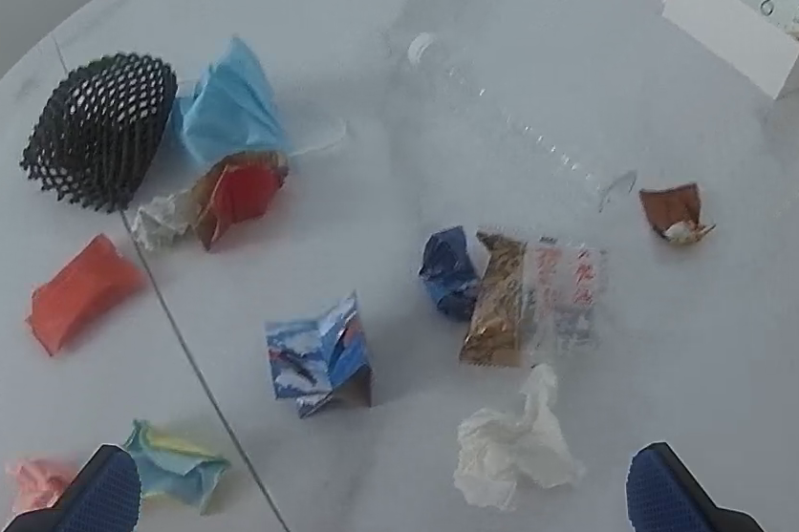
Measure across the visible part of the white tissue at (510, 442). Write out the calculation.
True span ≈ 5.8 cm
Edge pixels: (458, 465), (558, 422)
Apparent span = √((558 - 458)² + (465 - 422)²) = 109 px
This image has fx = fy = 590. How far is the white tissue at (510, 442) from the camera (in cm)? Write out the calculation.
Depth = focal length · true span / apparent span = 590 · 5.8 / 109 = 31.4 cm
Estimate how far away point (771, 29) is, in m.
0.523
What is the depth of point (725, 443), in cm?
32.5
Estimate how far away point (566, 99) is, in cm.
51.7
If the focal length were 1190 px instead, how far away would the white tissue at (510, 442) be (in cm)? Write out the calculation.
Depth = focal length · true span / apparent span = 1190 · 5.8 / 109 = 63.3 cm
